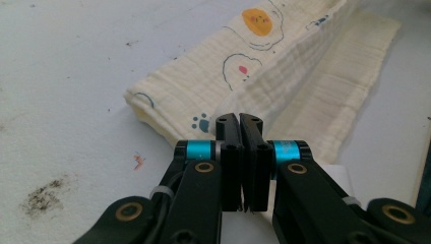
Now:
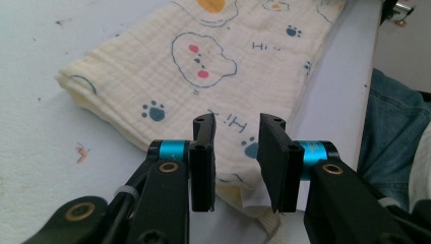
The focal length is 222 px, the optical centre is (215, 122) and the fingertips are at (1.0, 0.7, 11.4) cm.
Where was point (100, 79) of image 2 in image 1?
[158, 95]
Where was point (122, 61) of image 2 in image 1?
[178, 79]
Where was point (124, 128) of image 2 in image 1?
[175, 138]
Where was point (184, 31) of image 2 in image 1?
[235, 52]
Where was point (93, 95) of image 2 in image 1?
[151, 108]
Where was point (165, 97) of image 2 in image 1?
[214, 110]
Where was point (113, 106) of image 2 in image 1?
[167, 117]
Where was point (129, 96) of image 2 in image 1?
[181, 108]
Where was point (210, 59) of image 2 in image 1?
[258, 80]
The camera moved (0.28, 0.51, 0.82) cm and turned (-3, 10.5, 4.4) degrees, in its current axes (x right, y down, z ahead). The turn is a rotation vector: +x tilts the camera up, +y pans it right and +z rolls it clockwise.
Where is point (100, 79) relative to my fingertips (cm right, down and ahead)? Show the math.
Match in image 1: (158, 95)
Lens distortion: small, but the point shifts too little to triangulate reliably
Depth ≈ 13.4 cm
Right of the camera ≈ -7.1 cm
Down from the camera ≈ -2.6 cm
From the fingertips = (right, down, depth) - fingertips = (-7.1, -2.6, 13.4) - (1.0, 0.7, 11.4) = (-8.1, -3.3, 2.0) cm
Is that point where the fingertips would close? no
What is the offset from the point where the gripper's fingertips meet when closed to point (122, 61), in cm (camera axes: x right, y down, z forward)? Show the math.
Match in image 1: (178, 79)
Lens distortion: small
Corrected for the turn = (178, 79) rotated by (3, -10.5, -4.4) degrees = (130, 69)
Disparity in x = 130 - 122 = 8 px, too small to triangulate
Depth ≈ 14.7 cm
Right of the camera = (x - centre x) * depth / focal length = (122 - 215) * 14.7 / 222 = -6.2 cm
Down from the camera = (y - centre y) * depth / focal length = (61 - 122) * 14.7 / 222 = -4.0 cm
From the fingertips = (right, down, depth) - fingertips = (-6.2, -4.0, 14.7) - (1.0, 0.7, 11.4) = (-7.2, -4.7, 3.3) cm
Is that point where the fingertips would close? no
